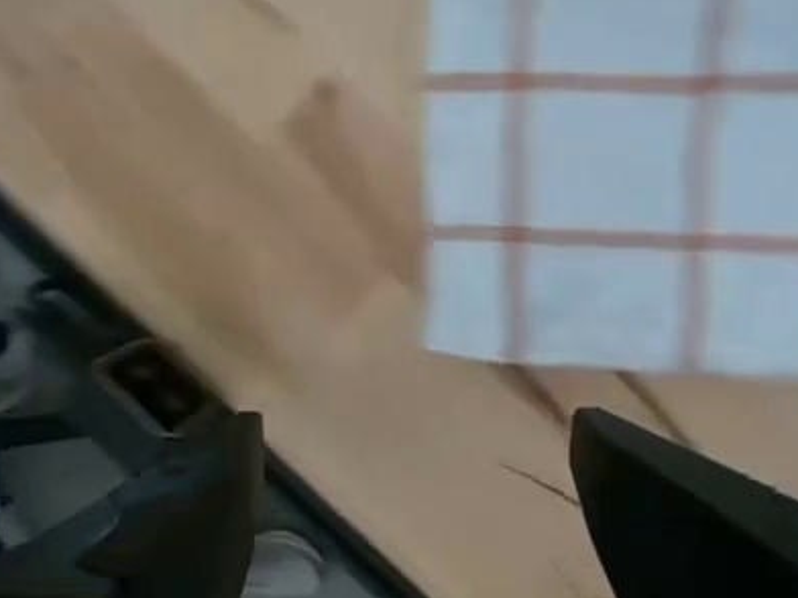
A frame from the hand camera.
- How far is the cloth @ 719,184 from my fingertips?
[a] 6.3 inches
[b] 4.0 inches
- a
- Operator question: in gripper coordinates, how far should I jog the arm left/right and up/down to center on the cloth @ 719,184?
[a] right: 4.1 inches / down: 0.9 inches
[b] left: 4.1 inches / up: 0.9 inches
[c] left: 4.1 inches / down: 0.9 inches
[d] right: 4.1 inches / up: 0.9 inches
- d
